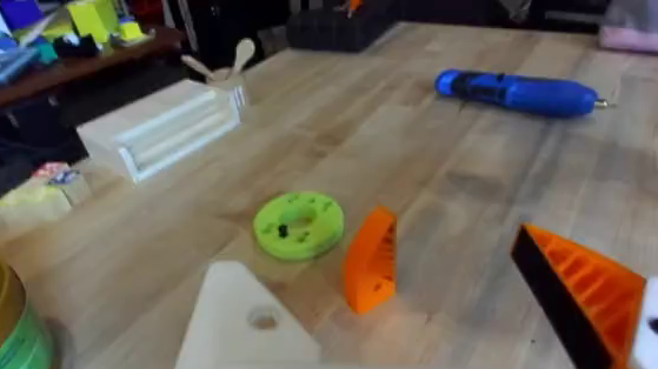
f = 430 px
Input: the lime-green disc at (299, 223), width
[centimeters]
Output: ~9.1 cm
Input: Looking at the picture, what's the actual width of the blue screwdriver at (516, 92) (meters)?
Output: ~0.048 m
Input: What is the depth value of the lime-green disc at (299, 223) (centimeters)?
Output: ~44.6 cm
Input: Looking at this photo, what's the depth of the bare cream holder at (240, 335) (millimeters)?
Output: ~103 mm
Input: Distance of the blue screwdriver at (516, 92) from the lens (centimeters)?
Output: ~56.9 cm
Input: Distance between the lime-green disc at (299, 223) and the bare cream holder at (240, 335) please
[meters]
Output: ~0.343 m
